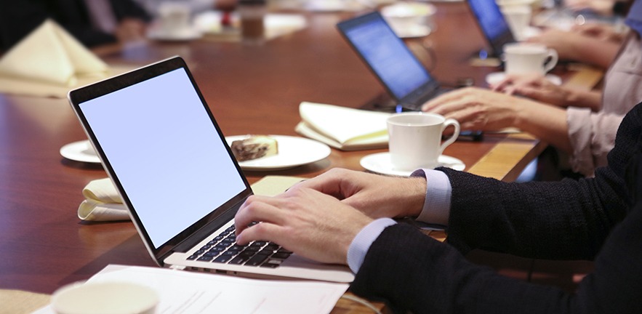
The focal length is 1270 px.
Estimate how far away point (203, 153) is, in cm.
168.3
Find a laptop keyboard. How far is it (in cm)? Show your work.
Pixel: (241, 252)
Opposite edges: (187, 257), (289, 255)
Apparent size = √((289 - 187)² + (257 - 255)²) = 102 px
True size ≈ 12.4 cm
Depth = focal length · true size / apparent size = 1270 · 12.4 / 102 = 154.4 cm
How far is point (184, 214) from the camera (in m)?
1.580
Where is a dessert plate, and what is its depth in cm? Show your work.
Pixel: (286, 153)
Opposite edges: (227, 144), (329, 150)
Apparent size = √((329 - 227)² + (150 - 144)²) = 102 px
True size ≈ 15.8 cm
Depth = focal length · true size / apparent size = 1270 · 15.8 / 102 = 196.7 cm
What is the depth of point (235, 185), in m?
1.706
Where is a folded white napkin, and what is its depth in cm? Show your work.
Pixel: (117, 211)
Opposite edges: (80, 204), (302, 178)
Apparent size = √((302 - 80)² + (204 - 178)²) = 224 px
True size ≈ 30.1 cm
Depth = focal length · true size / apparent size = 1270 · 30.1 / 224 = 170.7 cm
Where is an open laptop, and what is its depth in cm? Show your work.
Pixel: (179, 174)
Opposite edges: (102, 81), (266, 277)
Apparent size = √((266 - 102)² + (277 - 81)²) = 256 px
True size ≈ 31.9 cm
Depth = focal length · true size / apparent size = 1270 · 31.9 / 256 = 158.3 cm
